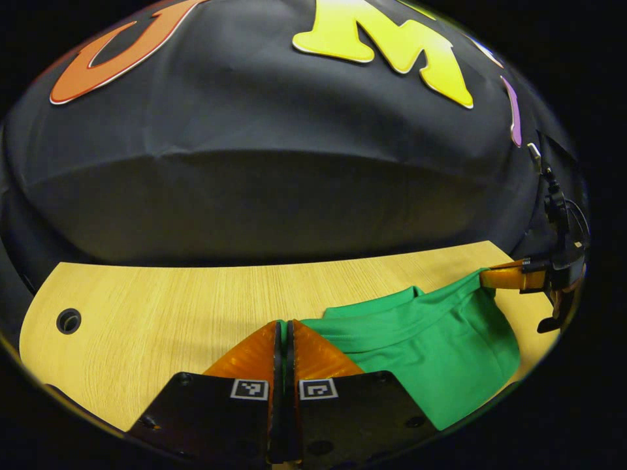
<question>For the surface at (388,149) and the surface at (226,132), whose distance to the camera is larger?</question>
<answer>the surface at (388,149)</answer>
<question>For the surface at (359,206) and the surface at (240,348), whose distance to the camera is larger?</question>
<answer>the surface at (359,206)</answer>
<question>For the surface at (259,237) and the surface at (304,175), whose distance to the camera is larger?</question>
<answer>the surface at (259,237)</answer>
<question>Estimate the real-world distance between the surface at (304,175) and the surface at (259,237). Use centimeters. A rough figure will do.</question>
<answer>9 centimetres</answer>
